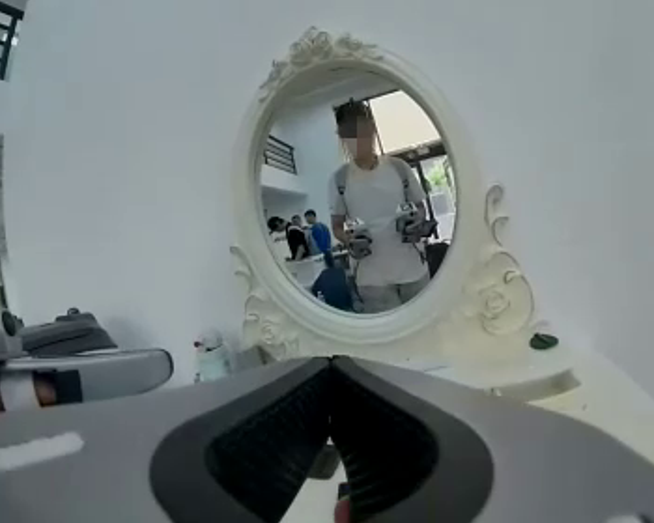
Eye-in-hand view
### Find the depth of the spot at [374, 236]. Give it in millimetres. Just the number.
624

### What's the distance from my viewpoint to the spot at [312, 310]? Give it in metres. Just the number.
0.640

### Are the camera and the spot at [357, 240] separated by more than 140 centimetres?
Nope.

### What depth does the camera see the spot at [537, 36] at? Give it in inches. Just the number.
16.3

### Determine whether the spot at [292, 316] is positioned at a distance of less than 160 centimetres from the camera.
Yep.

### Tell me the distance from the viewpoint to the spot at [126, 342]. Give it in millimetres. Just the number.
878

